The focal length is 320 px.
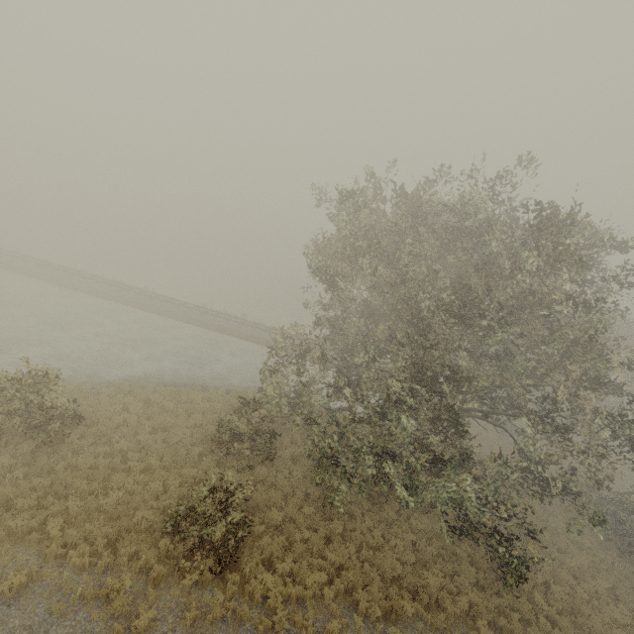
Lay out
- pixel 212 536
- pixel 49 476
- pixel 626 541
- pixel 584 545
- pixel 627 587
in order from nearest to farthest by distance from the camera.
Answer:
pixel 212 536
pixel 49 476
pixel 627 587
pixel 584 545
pixel 626 541

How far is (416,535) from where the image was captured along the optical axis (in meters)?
14.2

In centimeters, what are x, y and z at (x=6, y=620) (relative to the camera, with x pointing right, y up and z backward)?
(-753, -736, -769)

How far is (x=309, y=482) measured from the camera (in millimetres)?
15055

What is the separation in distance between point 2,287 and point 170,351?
54.0 ft

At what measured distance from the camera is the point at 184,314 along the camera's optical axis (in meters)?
33.3

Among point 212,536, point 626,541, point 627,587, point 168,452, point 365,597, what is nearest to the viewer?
point 212,536

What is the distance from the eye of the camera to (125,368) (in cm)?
2086

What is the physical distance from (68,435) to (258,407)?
7784mm

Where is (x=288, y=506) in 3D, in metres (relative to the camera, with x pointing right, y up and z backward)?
(-1.18, -7.95, -13.28)

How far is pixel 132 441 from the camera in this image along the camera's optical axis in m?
13.9

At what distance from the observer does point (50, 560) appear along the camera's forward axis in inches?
359

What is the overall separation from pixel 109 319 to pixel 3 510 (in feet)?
67.9

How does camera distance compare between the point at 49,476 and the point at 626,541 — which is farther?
the point at 626,541

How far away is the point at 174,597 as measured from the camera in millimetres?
9227

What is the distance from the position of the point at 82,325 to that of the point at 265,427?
789 inches

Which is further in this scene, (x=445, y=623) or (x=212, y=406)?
(x=212, y=406)

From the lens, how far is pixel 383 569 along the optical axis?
12.1 m

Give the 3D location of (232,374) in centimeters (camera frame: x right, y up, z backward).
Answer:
(-660, -452, -2470)

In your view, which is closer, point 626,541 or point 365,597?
point 365,597
